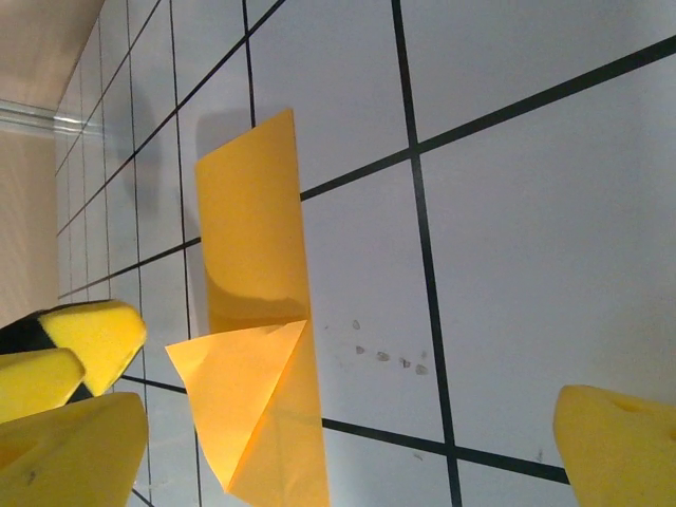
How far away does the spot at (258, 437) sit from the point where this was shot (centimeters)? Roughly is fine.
Roughly 22 centimeters.

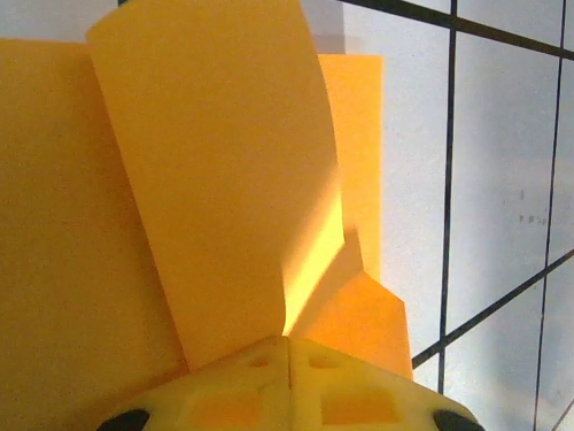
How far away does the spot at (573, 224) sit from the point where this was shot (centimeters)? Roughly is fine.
Roughly 24 centimeters.

